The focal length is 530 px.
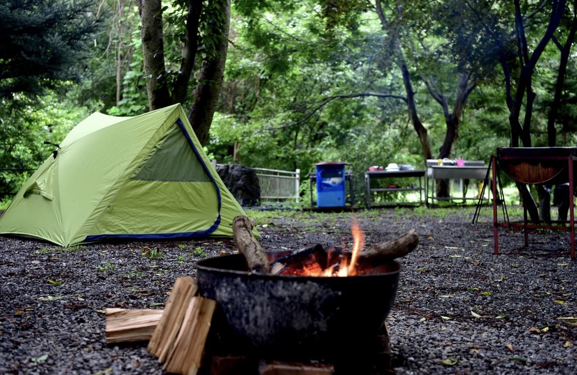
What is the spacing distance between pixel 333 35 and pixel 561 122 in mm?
5422

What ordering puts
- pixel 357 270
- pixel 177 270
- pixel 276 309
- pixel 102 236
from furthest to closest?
pixel 102 236 > pixel 177 270 > pixel 357 270 > pixel 276 309

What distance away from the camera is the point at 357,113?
19484 millimetres

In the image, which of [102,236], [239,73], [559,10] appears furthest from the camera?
[239,73]

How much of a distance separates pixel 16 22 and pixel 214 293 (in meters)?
9.07

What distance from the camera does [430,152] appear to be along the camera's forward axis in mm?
15516

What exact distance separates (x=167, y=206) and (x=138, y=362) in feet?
13.6

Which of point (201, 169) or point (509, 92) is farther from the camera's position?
point (509, 92)

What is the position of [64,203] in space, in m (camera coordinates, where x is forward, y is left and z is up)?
(6.07, 2.55, -0.19)

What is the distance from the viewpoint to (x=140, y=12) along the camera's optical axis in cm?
720

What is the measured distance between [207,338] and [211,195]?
14.7 feet

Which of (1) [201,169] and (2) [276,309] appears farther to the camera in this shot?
(1) [201,169]

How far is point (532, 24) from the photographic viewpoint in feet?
31.7

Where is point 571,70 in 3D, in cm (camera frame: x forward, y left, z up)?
(1122, -596, 246)

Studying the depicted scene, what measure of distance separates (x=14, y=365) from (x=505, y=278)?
365 cm

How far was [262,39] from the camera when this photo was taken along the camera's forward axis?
12984 millimetres

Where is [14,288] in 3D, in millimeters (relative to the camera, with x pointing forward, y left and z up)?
(3643, 1874, -691)

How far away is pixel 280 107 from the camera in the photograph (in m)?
16.0

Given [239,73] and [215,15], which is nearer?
[215,15]

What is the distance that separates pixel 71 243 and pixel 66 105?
1406 cm

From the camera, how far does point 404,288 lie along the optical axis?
13.0 ft

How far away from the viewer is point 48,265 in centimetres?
457

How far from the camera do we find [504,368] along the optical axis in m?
2.33
